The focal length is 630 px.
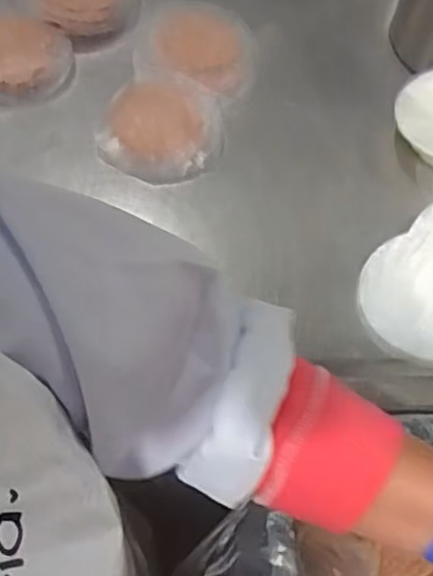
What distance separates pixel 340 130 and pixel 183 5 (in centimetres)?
23.2

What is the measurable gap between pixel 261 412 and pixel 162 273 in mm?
87

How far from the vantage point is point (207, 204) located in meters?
0.611

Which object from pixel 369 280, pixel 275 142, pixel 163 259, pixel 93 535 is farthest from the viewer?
pixel 275 142

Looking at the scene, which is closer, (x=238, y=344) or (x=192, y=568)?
(x=238, y=344)

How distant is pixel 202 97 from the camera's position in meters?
0.632

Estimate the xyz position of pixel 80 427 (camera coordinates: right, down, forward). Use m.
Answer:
(-0.068, 0.070, 0.318)

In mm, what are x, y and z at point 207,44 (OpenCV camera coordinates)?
(-9, -265, 668)

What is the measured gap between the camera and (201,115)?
0.622 m

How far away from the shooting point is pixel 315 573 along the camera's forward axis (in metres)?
0.432

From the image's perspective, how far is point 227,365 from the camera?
33.0cm

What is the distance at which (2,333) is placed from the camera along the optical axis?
267 millimetres

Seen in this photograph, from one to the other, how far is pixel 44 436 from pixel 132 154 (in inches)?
15.67

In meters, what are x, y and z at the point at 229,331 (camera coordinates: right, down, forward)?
(0.007, 0.023, 0.339)

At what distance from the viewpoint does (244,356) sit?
33.4 cm

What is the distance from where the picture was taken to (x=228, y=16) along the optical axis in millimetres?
685

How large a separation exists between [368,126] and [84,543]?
0.504 m

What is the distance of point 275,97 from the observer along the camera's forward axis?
66.7 centimetres

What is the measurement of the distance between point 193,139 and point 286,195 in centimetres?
11.0

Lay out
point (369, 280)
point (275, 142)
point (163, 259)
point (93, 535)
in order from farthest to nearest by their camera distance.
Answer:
point (275, 142)
point (369, 280)
point (163, 259)
point (93, 535)

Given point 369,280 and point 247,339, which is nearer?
point 247,339

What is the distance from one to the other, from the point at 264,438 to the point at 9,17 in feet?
1.878
